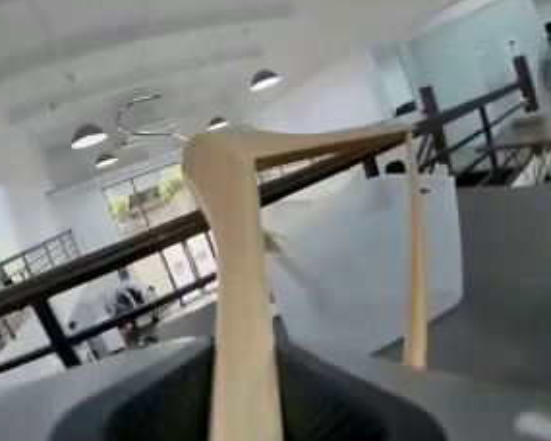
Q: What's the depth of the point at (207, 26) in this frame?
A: 4.204 metres
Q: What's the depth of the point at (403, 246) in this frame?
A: 0.450 metres
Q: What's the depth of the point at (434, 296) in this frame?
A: 0.488 metres
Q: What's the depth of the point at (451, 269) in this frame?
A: 0.495 metres
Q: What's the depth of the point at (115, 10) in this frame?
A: 2.903 metres
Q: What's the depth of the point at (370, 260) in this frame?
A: 0.437 metres
